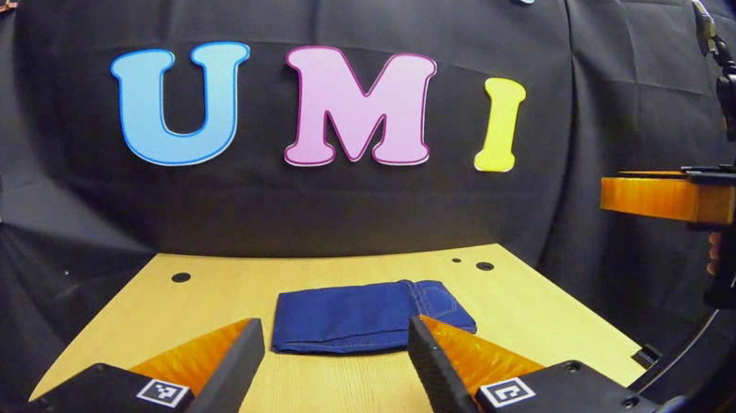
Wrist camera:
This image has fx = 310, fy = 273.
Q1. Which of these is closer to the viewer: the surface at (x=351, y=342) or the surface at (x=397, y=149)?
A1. the surface at (x=351, y=342)

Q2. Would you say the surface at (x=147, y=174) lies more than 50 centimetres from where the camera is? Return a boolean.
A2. true

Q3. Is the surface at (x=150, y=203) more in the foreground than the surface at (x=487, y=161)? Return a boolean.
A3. true

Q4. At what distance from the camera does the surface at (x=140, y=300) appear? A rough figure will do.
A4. about 53 centimetres

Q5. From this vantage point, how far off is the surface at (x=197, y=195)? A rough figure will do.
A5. about 67 centimetres

